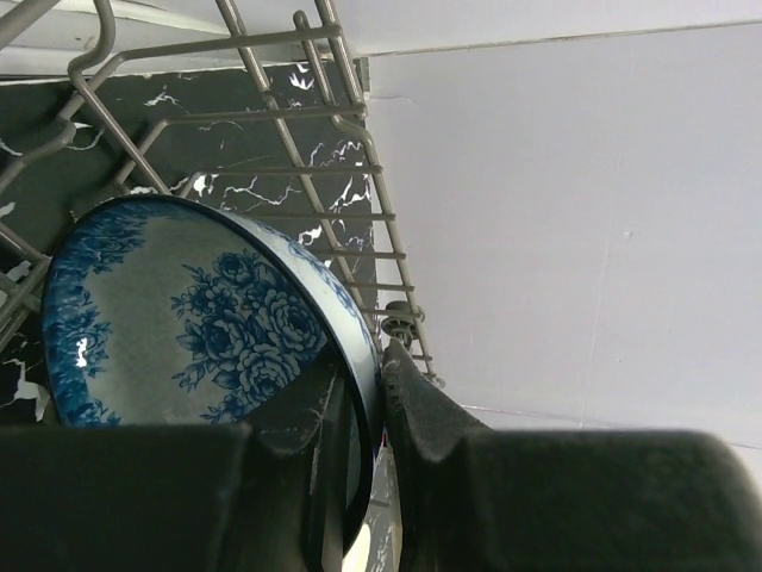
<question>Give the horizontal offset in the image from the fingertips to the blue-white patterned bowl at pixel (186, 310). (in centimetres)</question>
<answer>Left by 6.0 centimetres</answer>
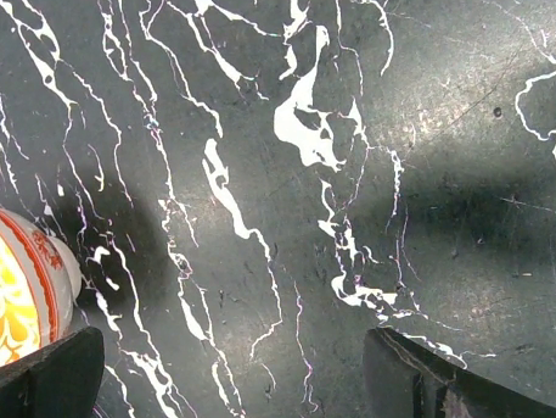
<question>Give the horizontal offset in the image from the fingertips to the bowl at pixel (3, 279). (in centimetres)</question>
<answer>Left by 16.6 centimetres</answer>
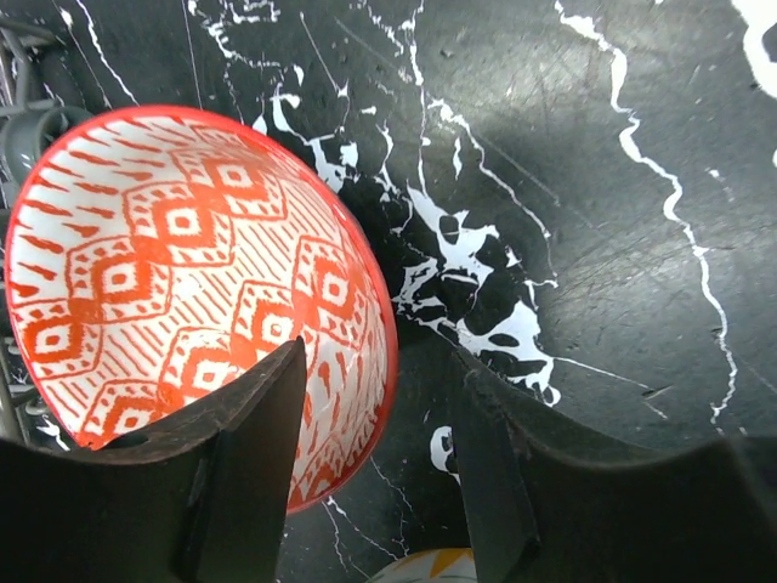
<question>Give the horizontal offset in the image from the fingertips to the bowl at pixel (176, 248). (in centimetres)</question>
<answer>Left by 6.8 centimetres</answer>
